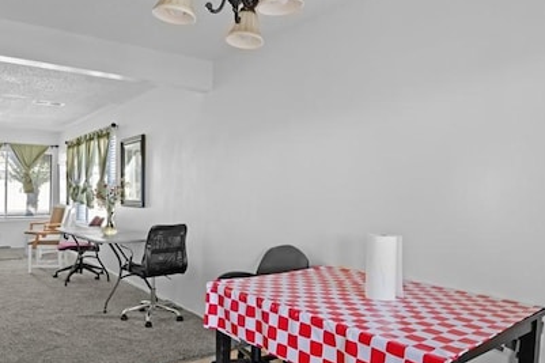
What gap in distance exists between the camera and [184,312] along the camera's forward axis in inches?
174

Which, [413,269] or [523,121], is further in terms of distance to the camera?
[413,269]

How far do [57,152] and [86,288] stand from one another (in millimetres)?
4716

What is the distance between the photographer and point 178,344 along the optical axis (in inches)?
138

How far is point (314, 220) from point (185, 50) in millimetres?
1932

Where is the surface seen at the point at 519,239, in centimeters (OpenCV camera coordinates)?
(111, 27, 210)

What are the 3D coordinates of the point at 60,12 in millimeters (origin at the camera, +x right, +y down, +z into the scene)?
(-1460, -1158, 2958)

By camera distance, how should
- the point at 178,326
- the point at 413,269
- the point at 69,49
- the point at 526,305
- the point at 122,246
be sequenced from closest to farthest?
the point at 526,305 < the point at 413,269 < the point at 69,49 < the point at 178,326 < the point at 122,246

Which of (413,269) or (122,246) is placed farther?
(122,246)

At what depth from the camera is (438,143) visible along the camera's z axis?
241 centimetres

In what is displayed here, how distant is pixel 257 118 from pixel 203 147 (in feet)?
2.94

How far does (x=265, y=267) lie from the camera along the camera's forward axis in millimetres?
3140

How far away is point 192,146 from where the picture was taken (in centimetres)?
450

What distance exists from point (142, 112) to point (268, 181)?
2.70 m

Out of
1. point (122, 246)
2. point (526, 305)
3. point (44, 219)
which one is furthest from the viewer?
point (44, 219)

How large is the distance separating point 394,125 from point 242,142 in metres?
1.53

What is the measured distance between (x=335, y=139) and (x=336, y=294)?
118 centimetres

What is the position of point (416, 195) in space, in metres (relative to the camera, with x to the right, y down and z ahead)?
(0.78, 0.08, 2.49)

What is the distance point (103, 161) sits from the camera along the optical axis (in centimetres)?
649

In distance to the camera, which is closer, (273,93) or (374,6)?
(374,6)

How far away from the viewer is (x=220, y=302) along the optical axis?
221cm

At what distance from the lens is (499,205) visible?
217 centimetres

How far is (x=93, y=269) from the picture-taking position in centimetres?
611
